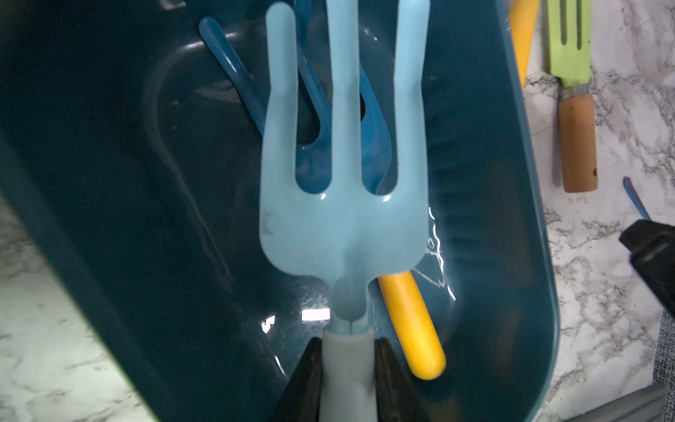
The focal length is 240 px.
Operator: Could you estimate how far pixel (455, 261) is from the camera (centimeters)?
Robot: About 16.2 cm.
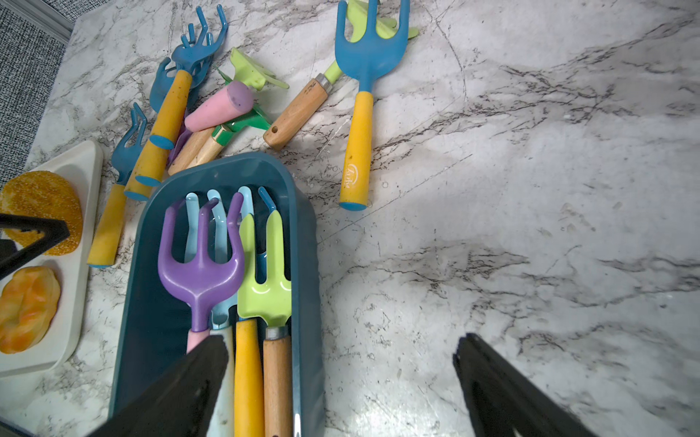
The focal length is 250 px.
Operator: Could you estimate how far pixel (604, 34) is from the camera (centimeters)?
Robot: About 19.7 cm.
